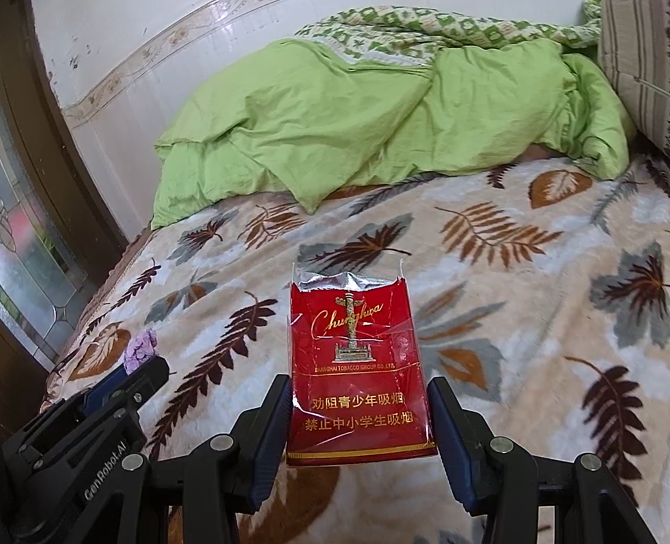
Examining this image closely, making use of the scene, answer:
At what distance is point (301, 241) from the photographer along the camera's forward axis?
45.3cm

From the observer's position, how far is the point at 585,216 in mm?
320

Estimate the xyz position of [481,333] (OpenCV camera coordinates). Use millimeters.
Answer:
(128, 53, 253)

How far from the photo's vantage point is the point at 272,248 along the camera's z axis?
0.457 meters

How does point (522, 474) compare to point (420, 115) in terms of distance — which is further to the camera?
point (420, 115)

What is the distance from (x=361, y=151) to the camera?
1.682ft

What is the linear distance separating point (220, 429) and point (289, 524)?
11.3 cm

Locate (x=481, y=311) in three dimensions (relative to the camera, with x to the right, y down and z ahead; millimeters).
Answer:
(136, 35, 272)

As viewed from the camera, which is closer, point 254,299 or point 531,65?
point 254,299

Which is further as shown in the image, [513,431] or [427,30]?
[427,30]

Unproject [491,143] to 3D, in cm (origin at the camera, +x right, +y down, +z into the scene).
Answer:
(26.4, -23.0, 46.9)

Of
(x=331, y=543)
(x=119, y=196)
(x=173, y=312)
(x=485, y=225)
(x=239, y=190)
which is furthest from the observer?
(x=119, y=196)

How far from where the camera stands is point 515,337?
236mm

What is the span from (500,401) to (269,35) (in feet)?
3.127

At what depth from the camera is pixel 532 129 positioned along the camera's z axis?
17.64 inches

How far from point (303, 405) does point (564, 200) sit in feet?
1.495

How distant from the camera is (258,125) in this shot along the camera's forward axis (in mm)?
536

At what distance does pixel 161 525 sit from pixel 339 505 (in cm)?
15.6

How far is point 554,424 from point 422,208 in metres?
0.344

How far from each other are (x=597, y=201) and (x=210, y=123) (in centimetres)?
69.0

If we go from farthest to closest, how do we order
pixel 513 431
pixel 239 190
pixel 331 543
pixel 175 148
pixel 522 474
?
pixel 175 148 > pixel 239 190 > pixel 513 431 > pixel 331 543 > pixel 522 474

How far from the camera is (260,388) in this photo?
0.276 meters

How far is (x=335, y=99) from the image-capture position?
50.3cm
